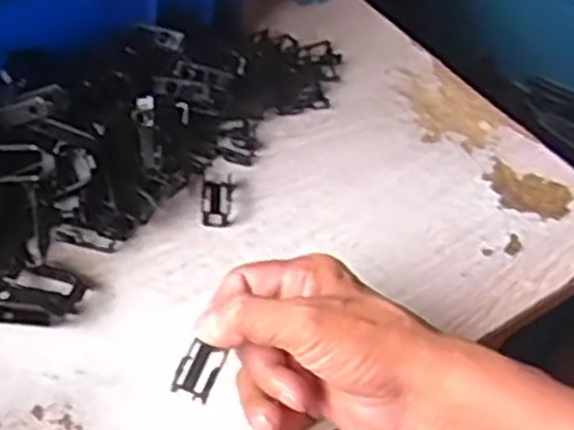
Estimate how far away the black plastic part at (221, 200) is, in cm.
52.4
